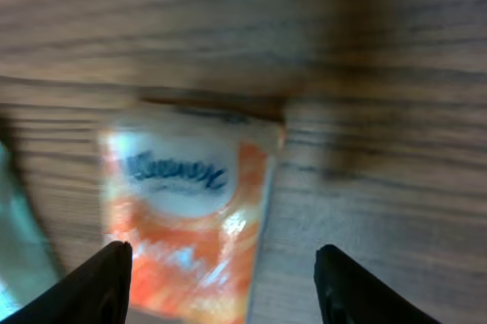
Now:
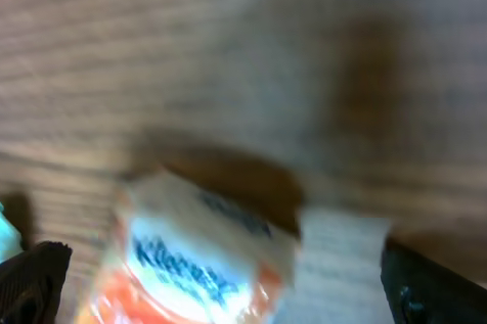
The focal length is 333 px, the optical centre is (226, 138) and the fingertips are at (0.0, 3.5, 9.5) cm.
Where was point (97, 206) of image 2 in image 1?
[82, 119]
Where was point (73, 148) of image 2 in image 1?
[53, 62]
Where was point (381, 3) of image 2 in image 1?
out of view
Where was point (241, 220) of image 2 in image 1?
[220, 117]
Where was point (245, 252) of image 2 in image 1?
[226, 139]
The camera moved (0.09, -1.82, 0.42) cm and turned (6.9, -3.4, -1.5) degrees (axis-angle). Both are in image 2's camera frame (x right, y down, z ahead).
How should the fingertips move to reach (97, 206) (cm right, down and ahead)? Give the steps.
Match in image 1: (82, 119)
Lens distortion: small
With the camera's turn undone = (82, 119) rotated by (-6.9, 3.4, 1.5) degrees = (105, 156)
Parallax in y = 156 − 206 = -50 px
Pixels from centre = 156 − 138 = 18 px
Depth = (focal length × move down − pixels from centre × move ahead) / parallax = (333 × (-1.82) − 18 × 0.42) / (-50) = (-606.06 − 7.56) / (-50) = -613.62 / (-50) = 12.3 cm
Right of the camera = (x − centre x) × depth / focal length = (97 − 226) × 12.3 / 333 = -4.8 cm
Down from the camera = (y − centre y) × depth / focal length = (206 − 138) × 12.3 / 333 = 2.5 cm
Offset = (right, down, depth) − fingertips = (-4.8, 2.5, 12.3) − (0.0, 3.5, 9.5) = (-4.8, -1.0, 2.8) cm
Would the fingertips close on that exact spot? no
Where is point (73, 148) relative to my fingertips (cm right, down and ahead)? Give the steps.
Match in image 1: (53, 62)
Lens distortion: small
With the camera's turn undone = (53, 62) rotated by (-6.9, 3.4, 1.5) degrees = (82, 101)
Parallax in y = 101 − 148 = -47 px
Pixels from centre = 101 − 138 = -37 px
Depth = (focal length × move down − pixels from centre × move ahead) / parallax = (333 × (-1.82) − (-37) × 0.42) / (-47) = (-606.06 − (-15.54)) / (-47) = -590.52 / (-47) = 12.6 cm
Right of the camera = (x − centre x) × depth / focal length = (73 − 226) × 12.6 / 333 = -5.8 cm
Down from the camera = (y − centre y) × depth / focal length = (148 − 138) × 12.6 / 333 = 0.4 cm
Offset = (right, down, depth) − fingertips = (-5.8, 0.4, 12.6) − (0.0, 3.5, 9.5) = (-5.8, -3.1, 3.1) cm
Would the fingertips close on that exact spot? no
